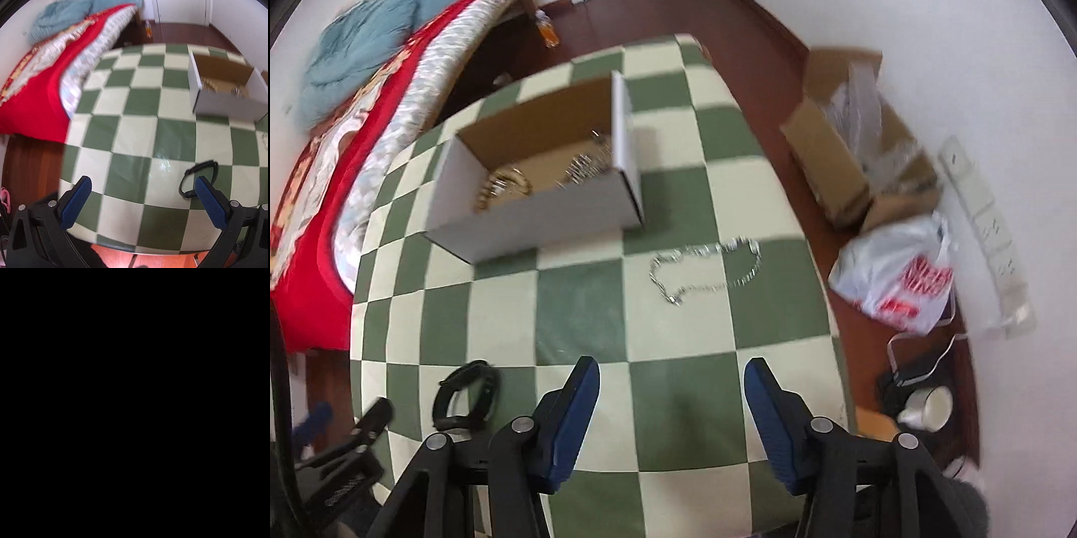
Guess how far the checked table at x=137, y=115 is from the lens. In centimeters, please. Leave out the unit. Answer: 25.4
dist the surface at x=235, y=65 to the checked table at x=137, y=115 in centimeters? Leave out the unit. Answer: 26.8
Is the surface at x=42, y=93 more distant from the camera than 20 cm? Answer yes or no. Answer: yes
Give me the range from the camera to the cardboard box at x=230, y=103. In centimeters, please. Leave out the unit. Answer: 17.2
